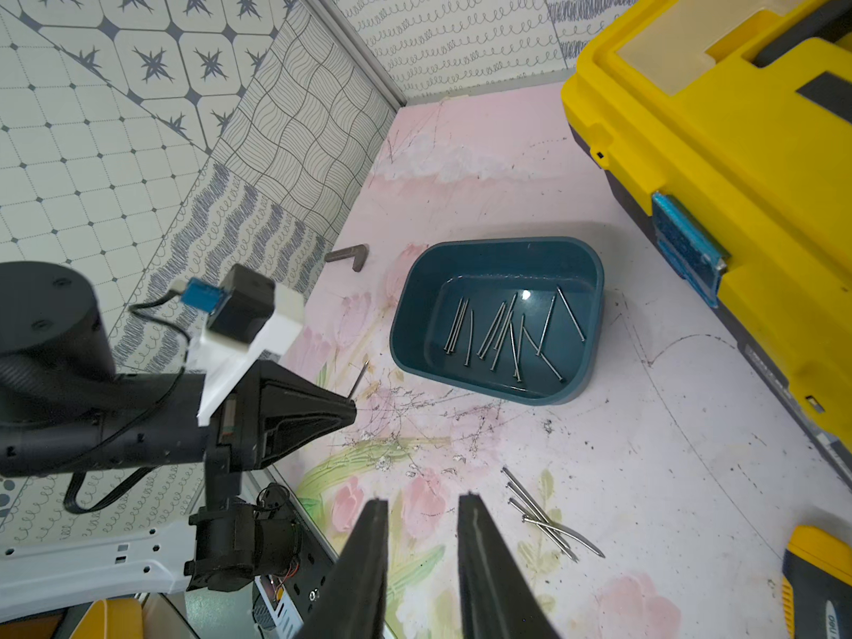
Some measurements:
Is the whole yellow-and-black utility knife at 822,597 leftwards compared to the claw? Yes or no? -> no
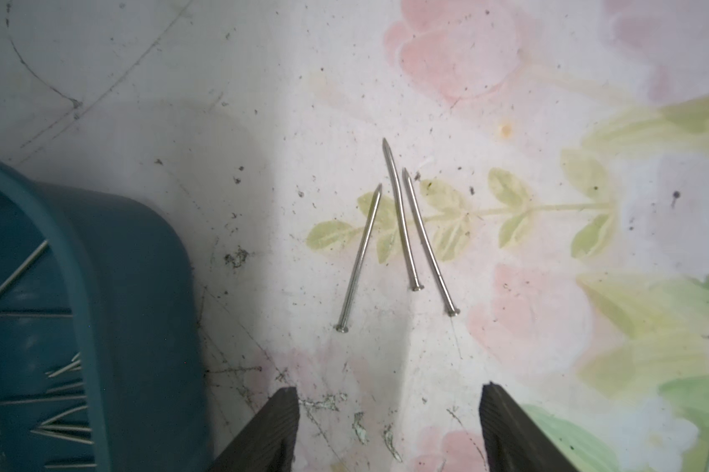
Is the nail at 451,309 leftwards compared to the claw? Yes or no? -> no
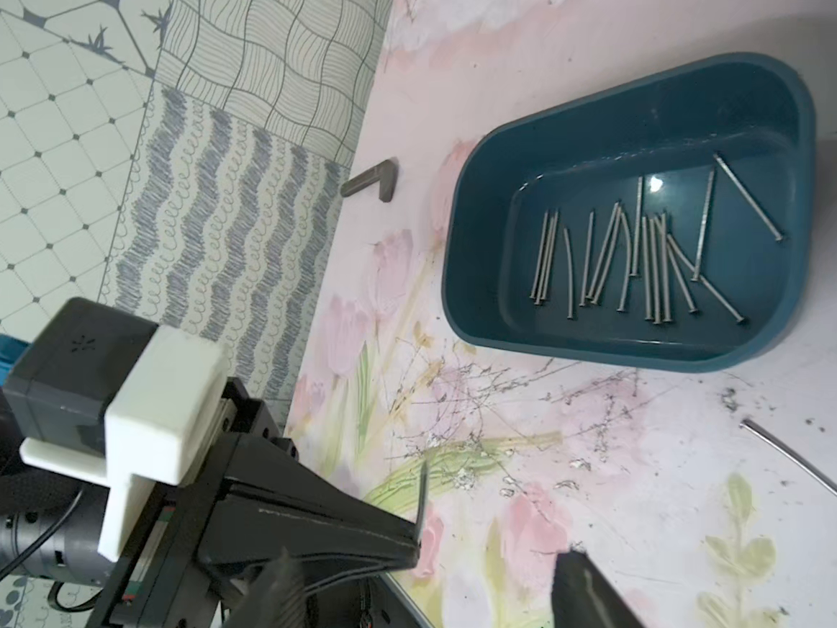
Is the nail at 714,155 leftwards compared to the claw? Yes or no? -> no
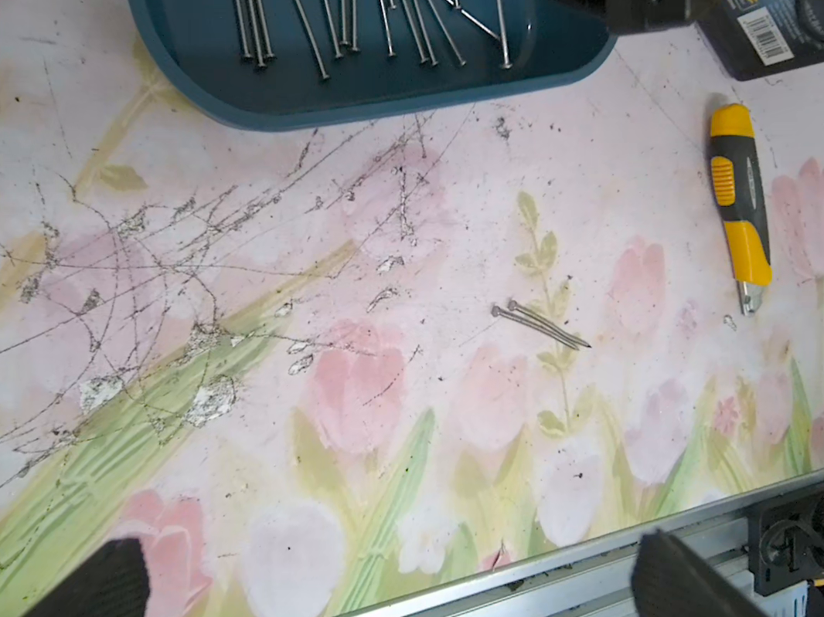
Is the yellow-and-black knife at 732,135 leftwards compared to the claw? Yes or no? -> no
